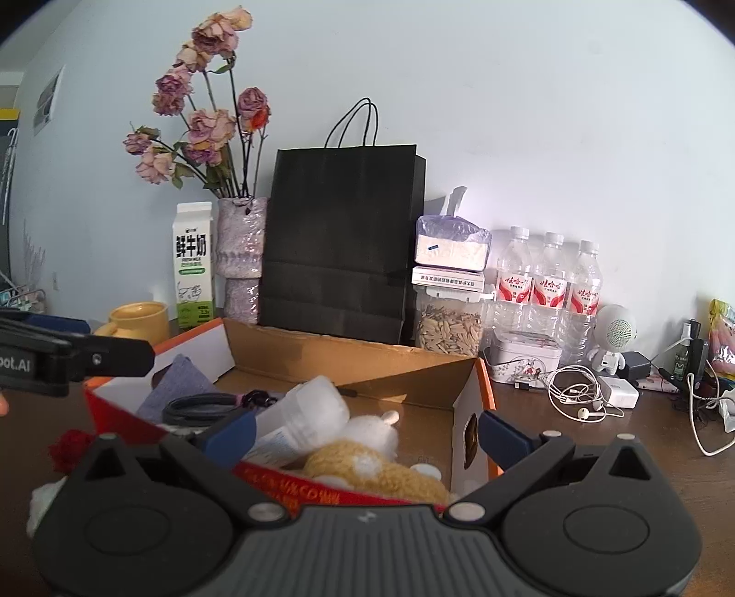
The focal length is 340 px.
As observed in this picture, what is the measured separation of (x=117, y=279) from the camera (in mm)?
881

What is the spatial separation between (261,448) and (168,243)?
2.549 ft

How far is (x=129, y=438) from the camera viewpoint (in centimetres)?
20.7

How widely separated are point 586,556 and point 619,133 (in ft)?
2.24

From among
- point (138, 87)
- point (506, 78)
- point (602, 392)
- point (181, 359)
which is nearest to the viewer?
point (181, 359)

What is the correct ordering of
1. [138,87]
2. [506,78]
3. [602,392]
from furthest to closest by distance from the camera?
[138,87], [506,78], [602,392]

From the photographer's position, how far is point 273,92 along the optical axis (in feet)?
1.89

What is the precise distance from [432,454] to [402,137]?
518mm

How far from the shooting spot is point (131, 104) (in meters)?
0.70

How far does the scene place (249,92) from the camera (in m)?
0.42

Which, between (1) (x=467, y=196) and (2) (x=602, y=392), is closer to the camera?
(2) (x=602, y=392)

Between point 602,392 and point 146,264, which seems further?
point 146,264

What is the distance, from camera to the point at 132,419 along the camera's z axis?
7.71 inches

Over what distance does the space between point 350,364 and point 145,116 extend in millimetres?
977

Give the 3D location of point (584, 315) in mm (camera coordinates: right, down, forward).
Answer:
(354, -26, 482)

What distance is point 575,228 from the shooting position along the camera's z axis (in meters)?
0.49

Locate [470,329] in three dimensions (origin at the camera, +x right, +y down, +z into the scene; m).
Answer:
(0.148, -0.002, 0.483)

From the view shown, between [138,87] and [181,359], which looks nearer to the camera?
[181,359]

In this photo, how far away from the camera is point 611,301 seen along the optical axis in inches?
19.79

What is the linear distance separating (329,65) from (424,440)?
0.69 meters

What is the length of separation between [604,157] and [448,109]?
295 mm

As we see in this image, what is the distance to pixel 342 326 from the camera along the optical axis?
549 millimetres

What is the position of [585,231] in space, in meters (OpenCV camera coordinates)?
(0.375, -0.174, 0.490)
